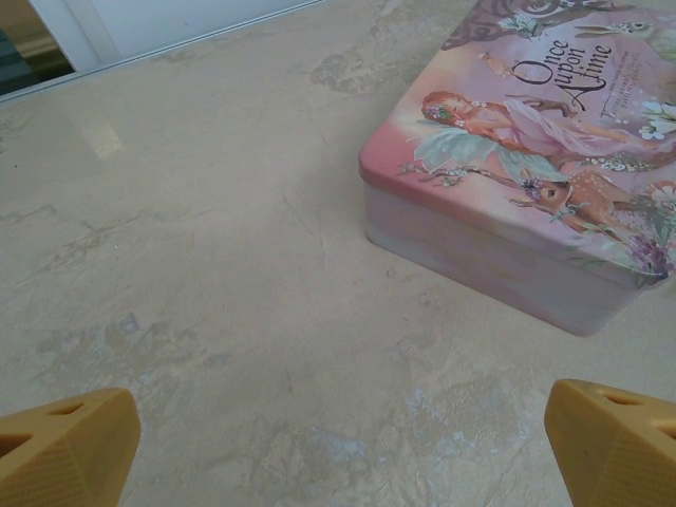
(1) Could you estimate how far the pink illustrated tin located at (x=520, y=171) is from the camera? In millimetres, please. Leave out the unit.
Solution: 238
(2) Align with the pink illustrated tin: left or right?
Solution: right
(3) how much up/down does the arm need to go, in the gripper frame, to face the pink illustrated tin straight on
In millimetres, please. Leave out the unit. Use signs: + is up.
Solution: 9
